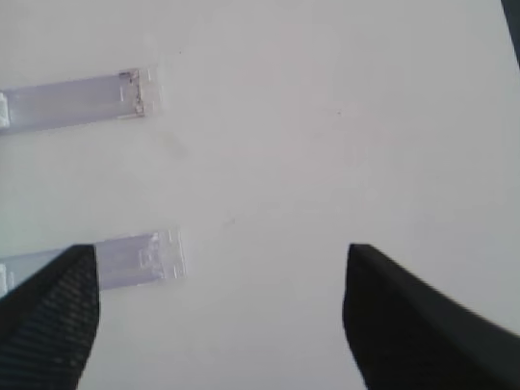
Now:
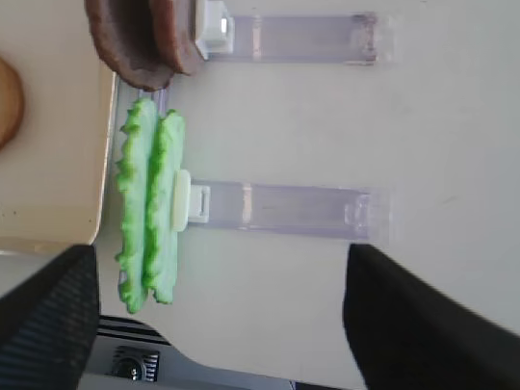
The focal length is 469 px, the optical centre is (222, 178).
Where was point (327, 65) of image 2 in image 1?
[103, 123]
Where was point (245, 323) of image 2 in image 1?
out of view
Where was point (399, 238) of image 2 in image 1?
[192, 271]
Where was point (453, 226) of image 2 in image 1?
[236, 250]
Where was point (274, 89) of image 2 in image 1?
[57, 153]
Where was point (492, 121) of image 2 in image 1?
[252, 150]
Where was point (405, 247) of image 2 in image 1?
[199, 278]
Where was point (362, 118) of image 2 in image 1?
[142, 167]
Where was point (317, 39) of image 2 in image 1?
[89, 101]
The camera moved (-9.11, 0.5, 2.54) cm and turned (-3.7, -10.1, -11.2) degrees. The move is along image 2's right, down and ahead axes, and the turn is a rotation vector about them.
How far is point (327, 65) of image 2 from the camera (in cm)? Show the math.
In image 1: (103, 123)
Lens distortion: small
With the camera's turn undone = (103, 123) rotated by (3.7, 10.1, 11.2) degrees = (202, 80)
Disparity in x = 202 - 327 = -125 px
Pixels from centre = 202 - 222 = -20 px
Depth = (focal length * move right - pixels from centre * move ahead) / disparity = (469 * (-9.11) - (-20) * 2.54) / (-125) = (-4272.59 - (-50.8)) / (-125) = -4221.79 / (-125) = 33.8 cm
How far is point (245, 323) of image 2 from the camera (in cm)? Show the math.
In image 1: out of view, so can't triangulate
Estimated depth ≈ 32.9 cm
